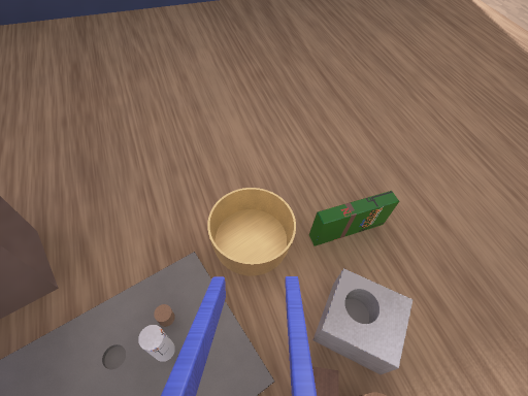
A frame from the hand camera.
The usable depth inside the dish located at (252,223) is 0.034 metres.
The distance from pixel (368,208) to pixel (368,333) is 0.117 metres.
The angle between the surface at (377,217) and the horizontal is 90 deg.
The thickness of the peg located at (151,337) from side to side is 0.017 metres.
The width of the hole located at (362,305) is 0.029 metres.
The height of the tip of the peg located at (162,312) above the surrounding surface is 0.016 metres.
